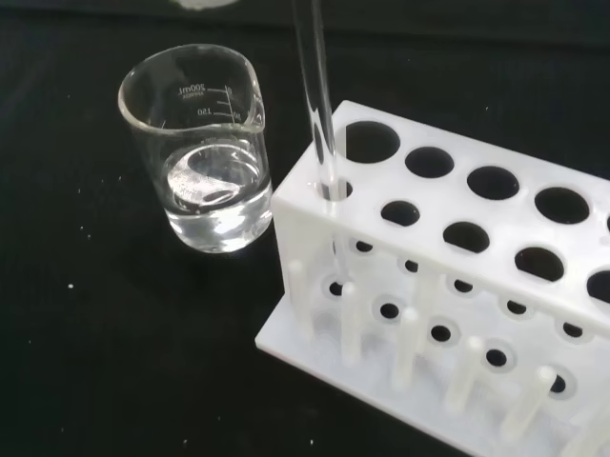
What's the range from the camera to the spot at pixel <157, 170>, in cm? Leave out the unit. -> 30
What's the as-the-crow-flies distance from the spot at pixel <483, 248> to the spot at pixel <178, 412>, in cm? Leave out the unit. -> 17
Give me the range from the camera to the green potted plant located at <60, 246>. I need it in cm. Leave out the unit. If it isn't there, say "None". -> None
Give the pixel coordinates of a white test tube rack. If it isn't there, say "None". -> <477, 277>
